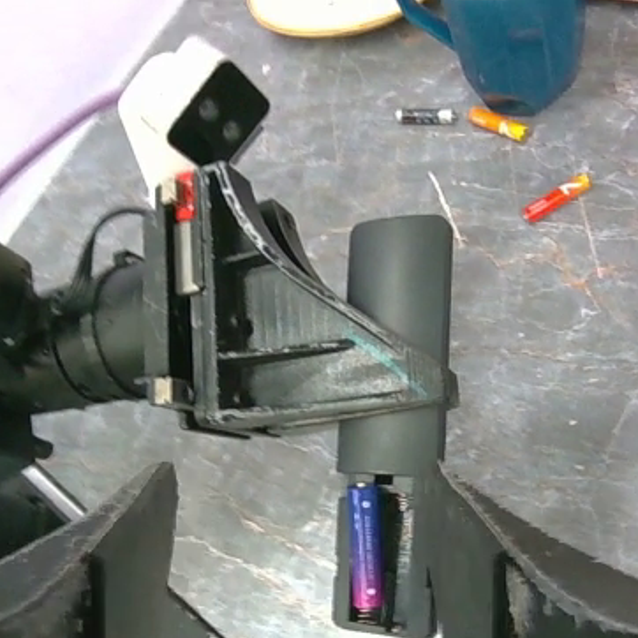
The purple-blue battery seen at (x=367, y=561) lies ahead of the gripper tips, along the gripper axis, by 2.5 centimetres.
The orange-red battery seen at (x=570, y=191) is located 35.3 centimetres from the end effector's fingertips.
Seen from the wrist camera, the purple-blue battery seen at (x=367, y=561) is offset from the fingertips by 2.3 centimetres right.
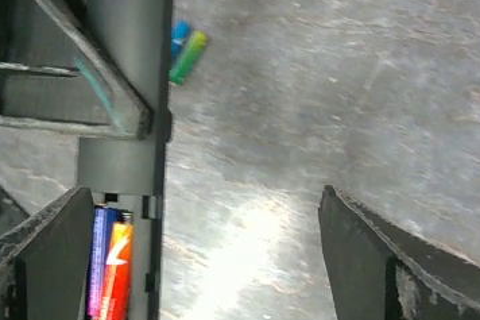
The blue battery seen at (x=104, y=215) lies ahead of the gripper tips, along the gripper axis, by 2.8 centimetres.
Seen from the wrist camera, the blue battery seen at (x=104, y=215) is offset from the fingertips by 4.0 centimetres left.
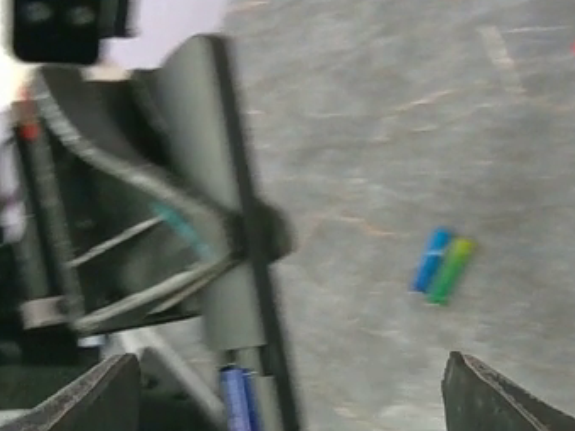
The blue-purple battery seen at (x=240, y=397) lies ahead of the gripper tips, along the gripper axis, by 2.1 centimetres.
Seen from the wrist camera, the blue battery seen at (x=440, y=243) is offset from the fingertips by 9.2 centimetres right.
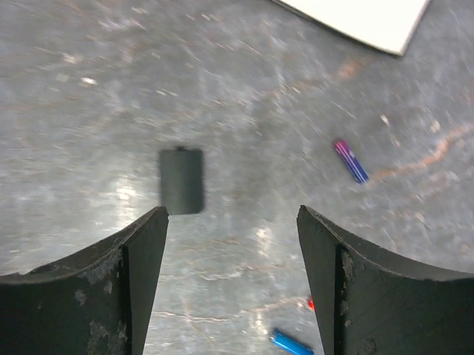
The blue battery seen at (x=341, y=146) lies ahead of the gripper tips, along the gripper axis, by 10.2 centimetres.
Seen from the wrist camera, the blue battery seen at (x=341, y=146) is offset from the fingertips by 9.7 centimetres right.
